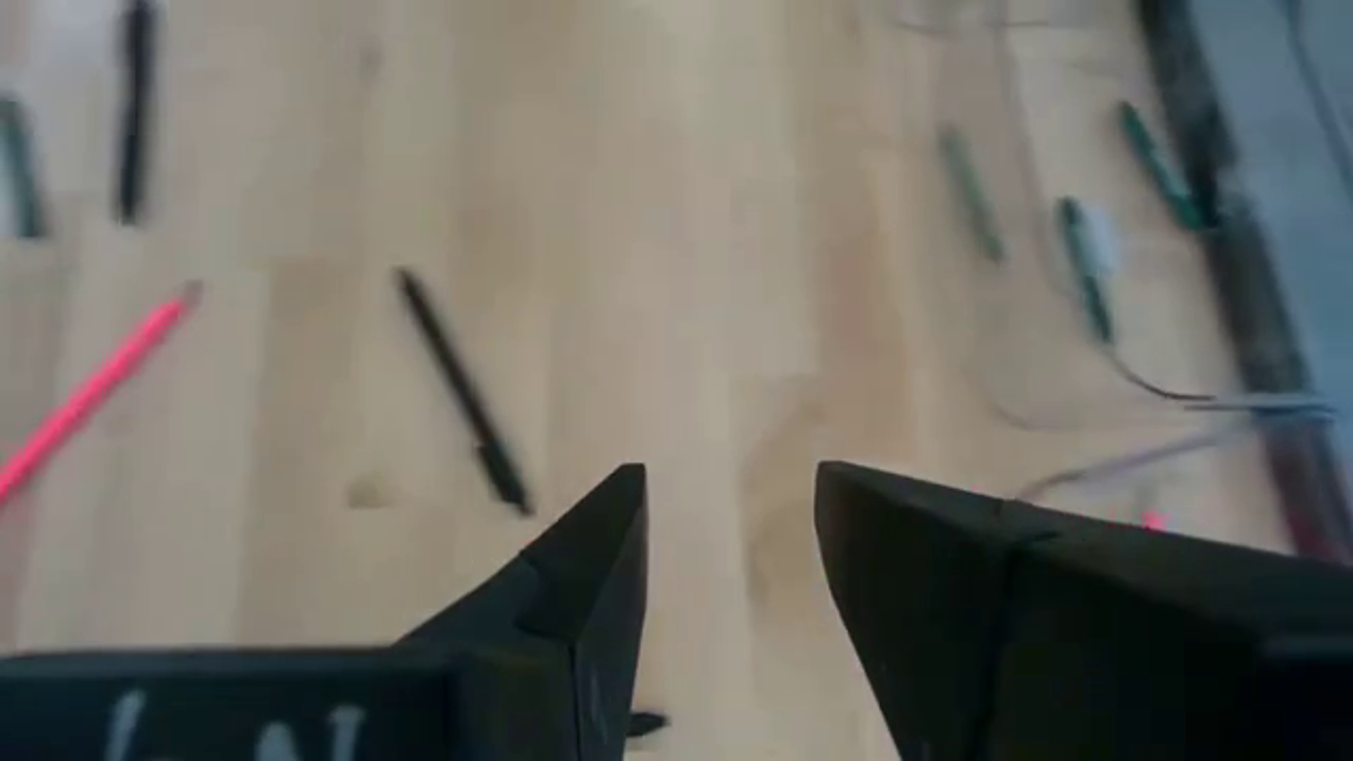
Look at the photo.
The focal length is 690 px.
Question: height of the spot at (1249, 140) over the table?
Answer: 0.6 inches

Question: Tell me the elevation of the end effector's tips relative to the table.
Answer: 9.1 inches

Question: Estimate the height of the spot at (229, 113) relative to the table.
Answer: 0.0 inches

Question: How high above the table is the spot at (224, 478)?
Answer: 0.0 inches

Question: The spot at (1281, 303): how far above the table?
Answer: 0.7 inches

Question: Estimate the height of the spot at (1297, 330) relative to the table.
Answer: 0.8 inches

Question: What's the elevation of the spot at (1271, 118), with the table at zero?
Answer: 0.6 inches

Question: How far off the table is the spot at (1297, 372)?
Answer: 0.7 inches

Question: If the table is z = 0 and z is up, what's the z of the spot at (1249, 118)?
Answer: 0.6 inches

